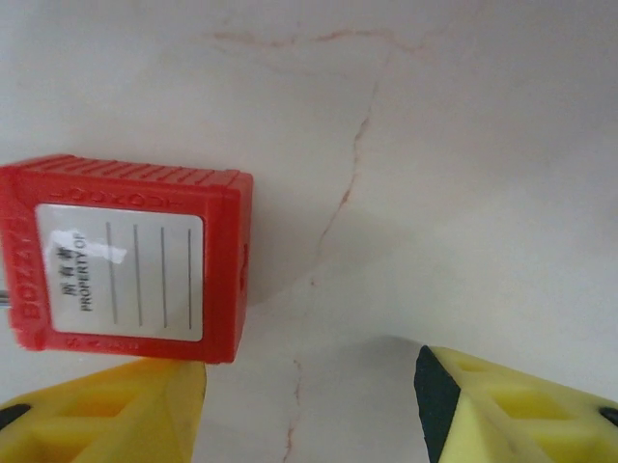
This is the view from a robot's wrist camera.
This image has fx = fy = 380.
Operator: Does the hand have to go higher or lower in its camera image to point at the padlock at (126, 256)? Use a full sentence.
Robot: From the wrist cam's viewpoint, getting the tool on the padlock at (126, 256) means going up.
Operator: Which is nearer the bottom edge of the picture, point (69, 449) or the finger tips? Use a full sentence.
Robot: Point (69, 449) is closer to the bottom edge than the finger tips.
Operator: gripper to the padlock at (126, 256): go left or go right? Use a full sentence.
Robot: The padlock at (126, 256) is positioned to the gripper's left.
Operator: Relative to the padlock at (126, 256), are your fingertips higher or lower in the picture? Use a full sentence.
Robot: The fingertips are lower in the picture.
